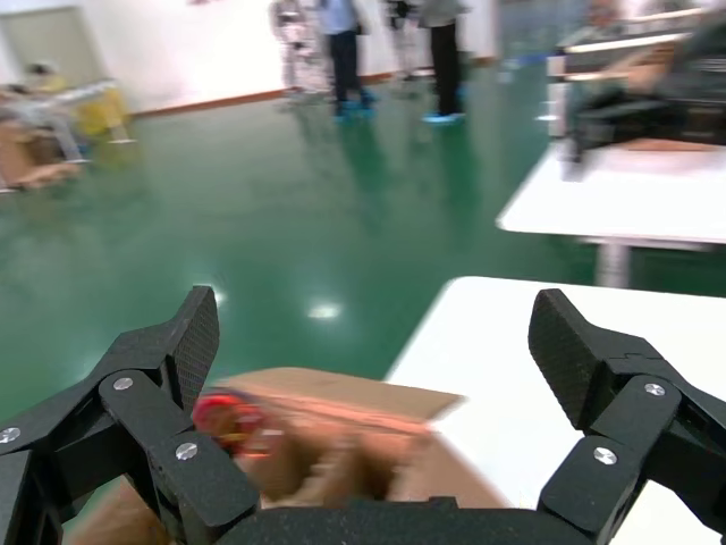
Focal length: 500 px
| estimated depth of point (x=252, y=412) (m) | 0.523 |
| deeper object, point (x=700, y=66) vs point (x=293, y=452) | point (x=293, y=452) |
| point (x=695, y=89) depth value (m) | 0.358 |
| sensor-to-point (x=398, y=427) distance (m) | 0.493 |
